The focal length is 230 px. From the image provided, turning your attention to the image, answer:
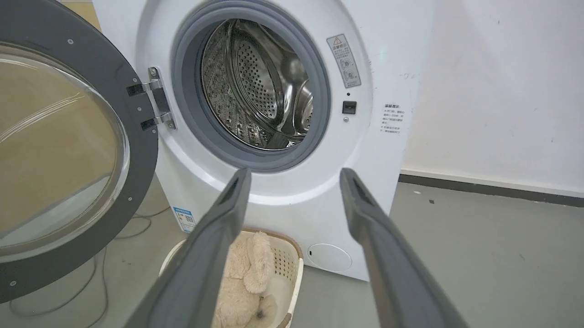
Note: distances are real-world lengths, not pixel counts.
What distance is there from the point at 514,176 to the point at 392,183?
2.419ft

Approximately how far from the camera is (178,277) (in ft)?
0.197

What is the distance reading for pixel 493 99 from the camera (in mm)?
678

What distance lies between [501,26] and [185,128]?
2.879 ft

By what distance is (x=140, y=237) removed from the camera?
78.4 centimetres

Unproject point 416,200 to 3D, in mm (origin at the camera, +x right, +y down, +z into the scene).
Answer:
(495, 146, 867)

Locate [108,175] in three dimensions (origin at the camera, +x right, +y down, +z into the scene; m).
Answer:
(-0.354, 0.025, 0.428)

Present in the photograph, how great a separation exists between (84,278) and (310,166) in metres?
0.776

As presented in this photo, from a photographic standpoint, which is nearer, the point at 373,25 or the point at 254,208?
the point at 373,25

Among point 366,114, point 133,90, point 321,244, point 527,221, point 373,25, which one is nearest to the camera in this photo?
point 373,25

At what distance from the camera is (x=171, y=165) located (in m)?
0.583

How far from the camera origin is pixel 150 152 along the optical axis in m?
0.497

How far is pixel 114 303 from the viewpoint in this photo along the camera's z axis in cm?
58.3

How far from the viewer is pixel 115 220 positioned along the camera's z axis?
45.3cm

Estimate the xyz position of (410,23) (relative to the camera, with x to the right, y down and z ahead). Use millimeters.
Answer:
(155, -178, 279)

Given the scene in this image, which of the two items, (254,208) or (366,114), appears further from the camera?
(254,208)

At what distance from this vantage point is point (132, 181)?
46.7cm

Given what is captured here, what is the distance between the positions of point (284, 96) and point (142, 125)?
46.9cm

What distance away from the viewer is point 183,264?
6.4cm

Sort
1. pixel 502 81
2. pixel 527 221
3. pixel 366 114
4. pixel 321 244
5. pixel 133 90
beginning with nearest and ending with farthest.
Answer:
1. pixel 366 114
2. pixel 133 90
3. pixel 321 244
4. pixel 502 81
5. pixel 527 221

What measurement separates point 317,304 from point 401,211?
46.3cm

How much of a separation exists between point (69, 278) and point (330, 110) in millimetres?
901

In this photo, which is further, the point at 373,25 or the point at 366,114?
the point at 366,114
